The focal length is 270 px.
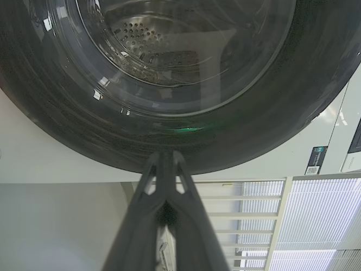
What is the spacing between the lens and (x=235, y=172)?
49.7 centimetres

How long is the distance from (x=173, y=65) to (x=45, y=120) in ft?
0.686

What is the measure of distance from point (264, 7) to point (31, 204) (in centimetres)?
82.3

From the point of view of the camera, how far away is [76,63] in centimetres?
37.4

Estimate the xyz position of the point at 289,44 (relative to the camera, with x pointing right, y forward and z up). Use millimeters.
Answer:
(140, 340, 117)

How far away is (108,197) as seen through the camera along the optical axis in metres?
1.502

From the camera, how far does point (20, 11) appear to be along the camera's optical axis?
0.301 meters

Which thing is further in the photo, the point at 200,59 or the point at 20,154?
the point at 20,154

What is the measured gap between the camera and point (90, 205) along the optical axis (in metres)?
1.249

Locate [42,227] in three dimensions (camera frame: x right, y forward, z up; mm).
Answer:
(-459, 841, -306)

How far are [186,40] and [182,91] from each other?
7.6 cm

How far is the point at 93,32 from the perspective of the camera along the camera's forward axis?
368mm

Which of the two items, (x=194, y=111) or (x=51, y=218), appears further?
(x=51, y=218)

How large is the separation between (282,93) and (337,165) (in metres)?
0.222

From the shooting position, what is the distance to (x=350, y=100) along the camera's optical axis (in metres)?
0.409

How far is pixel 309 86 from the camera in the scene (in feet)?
1.154

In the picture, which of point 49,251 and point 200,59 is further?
point 49,251
